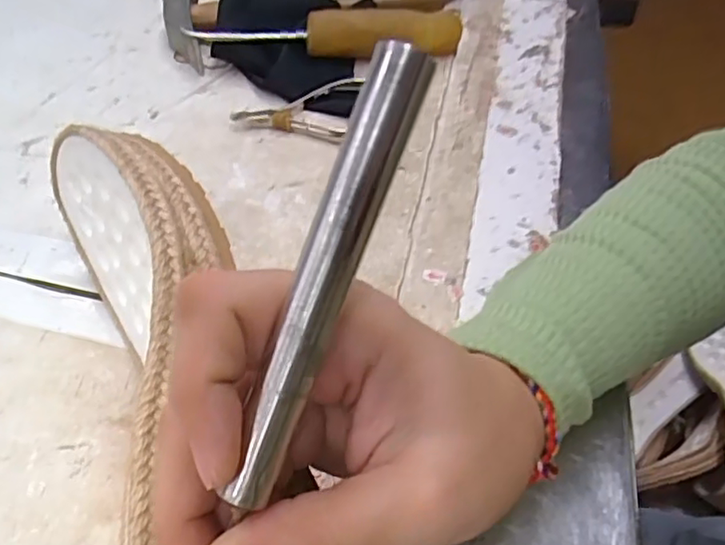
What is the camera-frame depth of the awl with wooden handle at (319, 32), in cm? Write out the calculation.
Opposite edges: (185, 34), (462, 34)
Real size across the line of sight ≈ 18.8 cm
Size in the image = 462 − 185 = 277 px
Focal length ≈ 620 px
Distance = focal length × real size / size in the image = 620 × 18.8 / 277 = 42.1 cm
